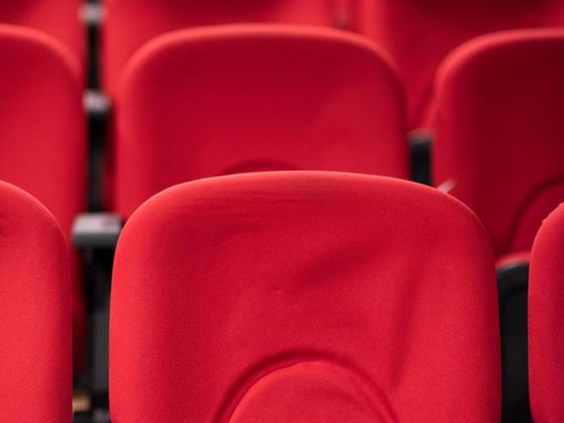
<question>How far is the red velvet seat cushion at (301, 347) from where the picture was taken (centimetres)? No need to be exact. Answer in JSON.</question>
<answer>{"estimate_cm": 212}</answer>
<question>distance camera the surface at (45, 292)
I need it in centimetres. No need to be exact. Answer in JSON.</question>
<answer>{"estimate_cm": 207}</answer>
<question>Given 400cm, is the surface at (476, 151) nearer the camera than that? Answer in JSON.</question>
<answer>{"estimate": true}</answer>
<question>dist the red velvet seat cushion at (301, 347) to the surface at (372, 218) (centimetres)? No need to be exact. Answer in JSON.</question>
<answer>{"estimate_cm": 18}</answer>
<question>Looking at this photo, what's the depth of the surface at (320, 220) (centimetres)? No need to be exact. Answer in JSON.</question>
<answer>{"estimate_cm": 212}</answer>
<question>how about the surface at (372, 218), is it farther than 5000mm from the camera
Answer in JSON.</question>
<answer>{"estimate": false}</answer>
